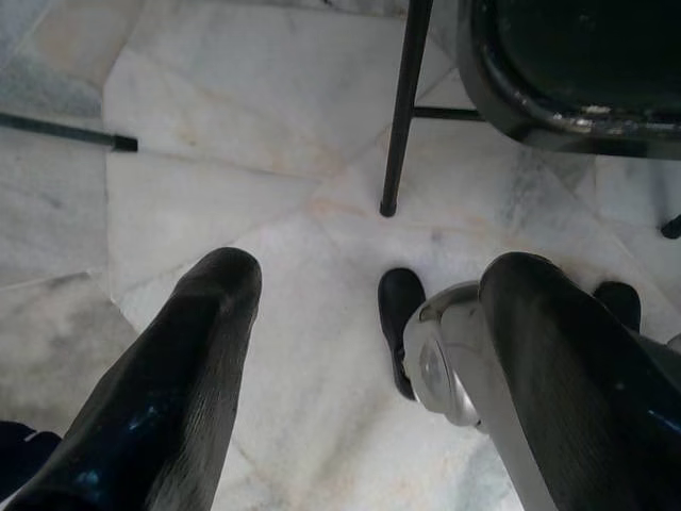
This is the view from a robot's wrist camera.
Check which of the surface at x=518, y=89 and the chair leg located at x=401, y=105 is farther from the camera.
the chair leg located at x=401, y=105

What's the depth of the surface at x=433, y=229 in this frame in inches?
approx. 25.0 inches

Depth-wise, how much farther is the surface at x=153, y=291 than the surface at x=467, y=81 in inches?
approx. 15.4 inches

Guess how far the surface at x=219, y=407 is from the lens. Give it in inches.
approx. 2.8 inches

depth of the surface at x=363, y=115
Give it in inches.
approx. 25.1 inches

Check whether the distance from the camera to the surface at x=477, y=231 exceeds 30 inches. (yes/no)
no

For the log: distance between the surface at x=363, y=115 and the chair leg located at x=401, y=105 in inches?
approx. 6.9 inches

